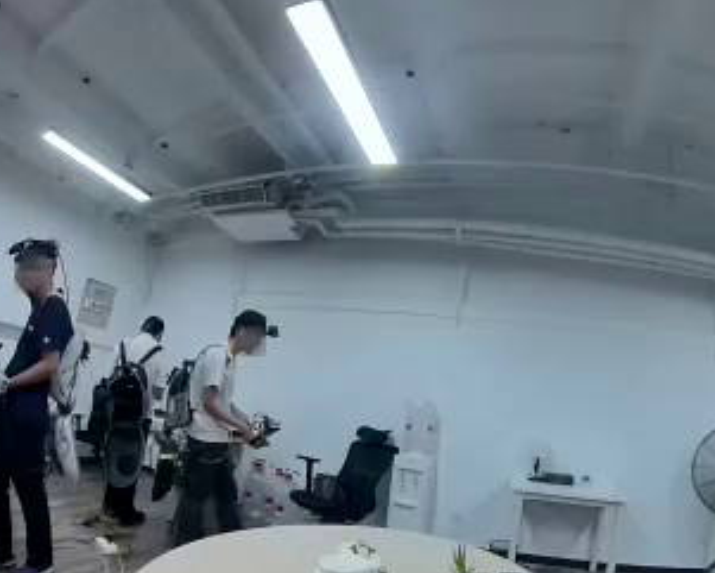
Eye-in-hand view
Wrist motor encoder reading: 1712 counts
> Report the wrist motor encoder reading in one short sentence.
The wrist motor encoder reads 1712 counts.
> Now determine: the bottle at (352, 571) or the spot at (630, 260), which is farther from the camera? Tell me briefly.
Looks like the spot at (630, 260).
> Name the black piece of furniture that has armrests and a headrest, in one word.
Chair
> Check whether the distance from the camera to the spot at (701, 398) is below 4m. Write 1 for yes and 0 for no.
1
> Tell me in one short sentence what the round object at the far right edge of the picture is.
It is a fan.
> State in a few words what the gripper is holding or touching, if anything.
Nothing visible
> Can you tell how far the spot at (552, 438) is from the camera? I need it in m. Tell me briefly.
Around 2.38m.
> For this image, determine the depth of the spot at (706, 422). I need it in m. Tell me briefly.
Approximately 1.86m.
